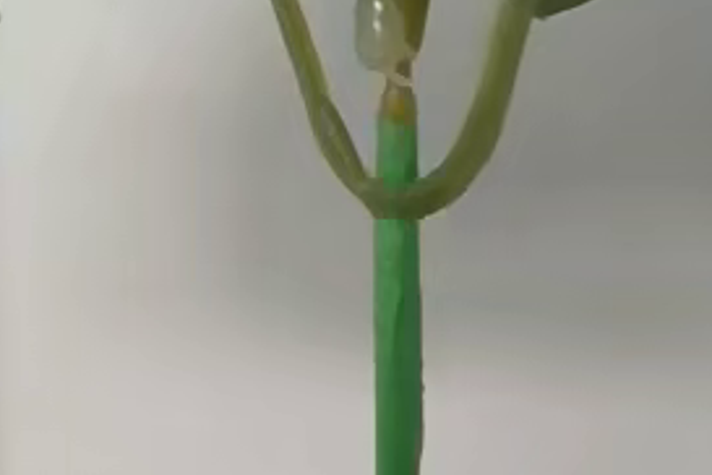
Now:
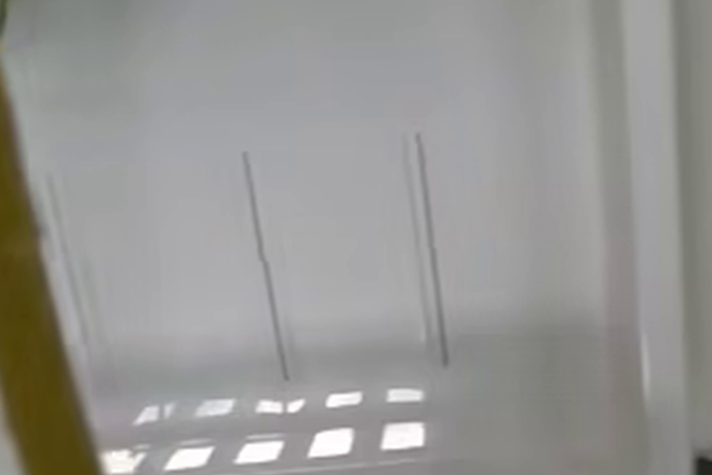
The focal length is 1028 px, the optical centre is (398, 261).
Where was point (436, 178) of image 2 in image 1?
out of view
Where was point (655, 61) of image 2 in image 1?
out of view
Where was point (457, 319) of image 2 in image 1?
out of view
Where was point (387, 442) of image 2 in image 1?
out of view
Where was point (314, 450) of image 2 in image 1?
out of view
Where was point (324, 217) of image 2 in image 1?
out of view
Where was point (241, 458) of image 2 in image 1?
out of view
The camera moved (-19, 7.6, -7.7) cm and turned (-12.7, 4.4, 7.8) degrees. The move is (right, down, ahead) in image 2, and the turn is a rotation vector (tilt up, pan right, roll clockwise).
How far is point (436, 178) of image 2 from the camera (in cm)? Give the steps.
In image 1: out of view, so can't triangulate
Estimated depth ≈ 30.5 cm
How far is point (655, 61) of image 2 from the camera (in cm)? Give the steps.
In image 1: out of view, so can't triangulate
Estimated depth ≈ 26.0 cm
